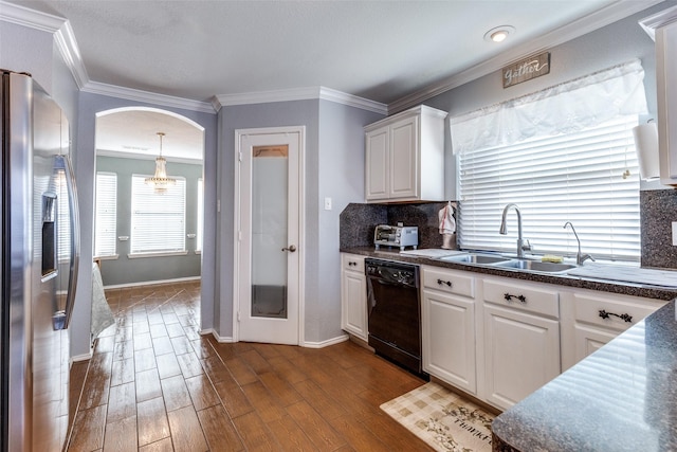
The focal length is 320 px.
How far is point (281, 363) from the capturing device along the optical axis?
2.60 metres

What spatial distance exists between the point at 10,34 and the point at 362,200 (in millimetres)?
2692

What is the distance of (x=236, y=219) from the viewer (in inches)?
120

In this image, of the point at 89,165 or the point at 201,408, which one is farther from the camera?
the point at 89,165

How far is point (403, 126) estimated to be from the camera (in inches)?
111

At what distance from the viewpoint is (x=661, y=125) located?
4.73ft

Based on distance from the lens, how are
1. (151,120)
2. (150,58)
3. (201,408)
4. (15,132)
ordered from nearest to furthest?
(15,132) < (201,408) < (150,58) < (151,120)

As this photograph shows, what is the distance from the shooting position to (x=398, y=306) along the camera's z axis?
242 cm

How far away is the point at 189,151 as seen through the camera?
547 centimetres

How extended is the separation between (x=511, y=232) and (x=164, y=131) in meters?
4.37

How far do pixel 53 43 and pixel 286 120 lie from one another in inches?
64.9

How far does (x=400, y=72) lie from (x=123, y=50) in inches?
82.9

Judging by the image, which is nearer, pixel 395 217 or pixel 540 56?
pixel 540 56

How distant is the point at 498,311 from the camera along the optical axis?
1814 millimetres

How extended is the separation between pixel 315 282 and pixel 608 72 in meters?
2.57

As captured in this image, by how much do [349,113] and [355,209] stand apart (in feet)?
3.13

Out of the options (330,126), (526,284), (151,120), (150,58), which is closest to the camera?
(526,284)

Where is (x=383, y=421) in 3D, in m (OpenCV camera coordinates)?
(0.26, 1.14, 1.84)

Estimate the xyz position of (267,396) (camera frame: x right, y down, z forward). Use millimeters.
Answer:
(-479, 1143, 2117)

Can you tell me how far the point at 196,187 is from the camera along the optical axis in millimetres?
6199

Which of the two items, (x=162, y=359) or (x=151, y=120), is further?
(x=151, y=120)

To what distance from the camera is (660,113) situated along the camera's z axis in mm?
1443

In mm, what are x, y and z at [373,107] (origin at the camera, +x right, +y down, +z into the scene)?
(373, -1246, 3318)
